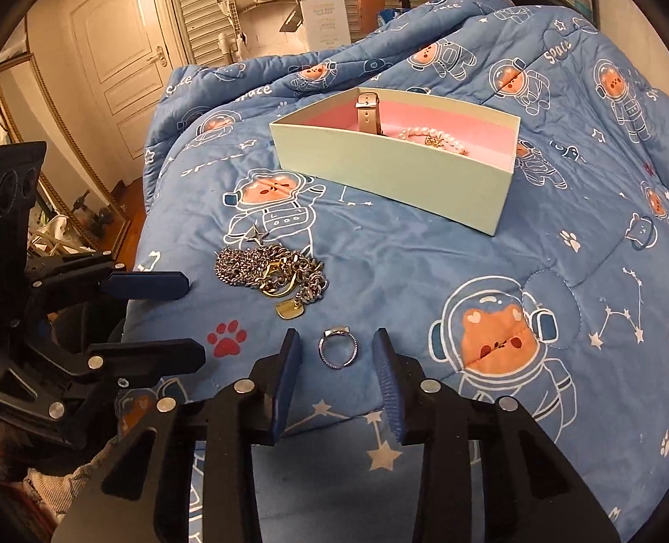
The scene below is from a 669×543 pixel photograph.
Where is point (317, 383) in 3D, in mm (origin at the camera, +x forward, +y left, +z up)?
(112, 8, -50)

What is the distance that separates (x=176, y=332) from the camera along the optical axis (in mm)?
131

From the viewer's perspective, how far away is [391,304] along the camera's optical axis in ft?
0.443

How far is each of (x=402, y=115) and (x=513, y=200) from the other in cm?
17.1

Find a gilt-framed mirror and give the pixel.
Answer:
(15, 108)

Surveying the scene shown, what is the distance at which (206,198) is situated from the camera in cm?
21.4

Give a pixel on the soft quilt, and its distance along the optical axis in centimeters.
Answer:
(422, 264), 14.7 centimeters

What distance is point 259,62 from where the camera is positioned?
13.93 inches

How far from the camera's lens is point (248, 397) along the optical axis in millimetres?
71

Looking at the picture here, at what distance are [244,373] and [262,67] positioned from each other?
0.487 meters

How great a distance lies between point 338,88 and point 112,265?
1.471 ft

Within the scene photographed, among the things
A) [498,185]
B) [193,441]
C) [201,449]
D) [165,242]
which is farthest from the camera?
[165,242]

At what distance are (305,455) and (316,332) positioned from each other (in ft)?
0.196

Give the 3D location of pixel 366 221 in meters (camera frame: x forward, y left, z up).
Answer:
(0.172, -0.021, 0.033)

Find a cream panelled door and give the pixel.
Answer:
(119, 65)

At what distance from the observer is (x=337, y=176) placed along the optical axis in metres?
0.206

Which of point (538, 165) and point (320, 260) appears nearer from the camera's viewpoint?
point (320, 260)

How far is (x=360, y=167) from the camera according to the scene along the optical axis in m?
0.184

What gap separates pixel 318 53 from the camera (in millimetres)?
382

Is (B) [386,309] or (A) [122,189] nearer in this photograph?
(B) [386,309]
